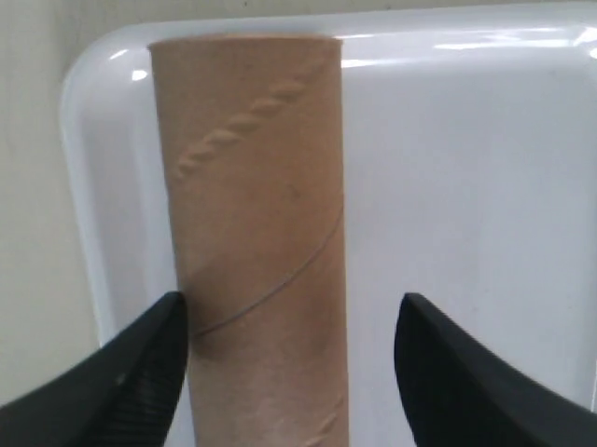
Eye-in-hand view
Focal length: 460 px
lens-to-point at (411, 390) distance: 0.107 m
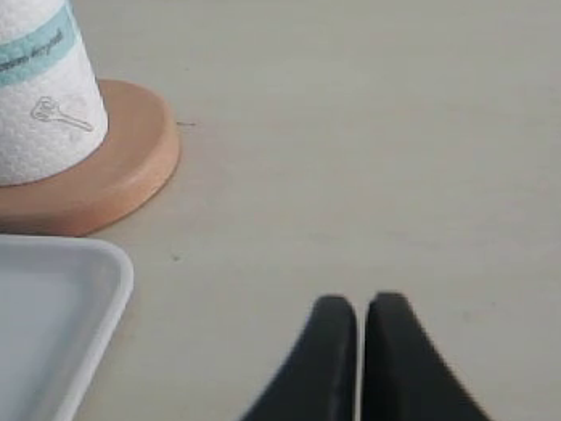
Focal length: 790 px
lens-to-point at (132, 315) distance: 0.366 m
